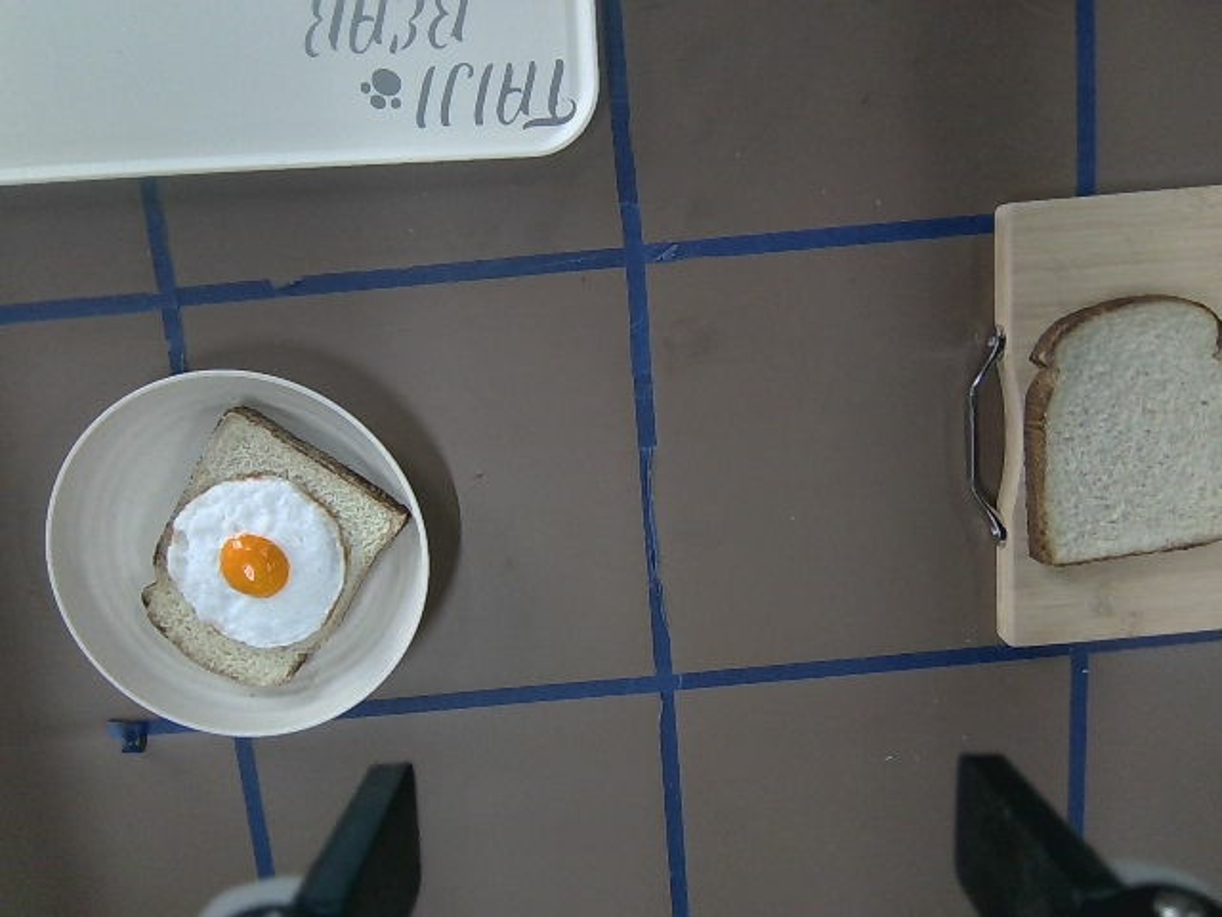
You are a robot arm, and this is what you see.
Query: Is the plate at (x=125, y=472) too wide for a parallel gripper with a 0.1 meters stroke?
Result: Yes.
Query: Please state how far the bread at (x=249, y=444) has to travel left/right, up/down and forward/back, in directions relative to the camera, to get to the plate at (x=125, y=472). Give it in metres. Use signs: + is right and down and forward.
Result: -0.072, +0.015, +0.014
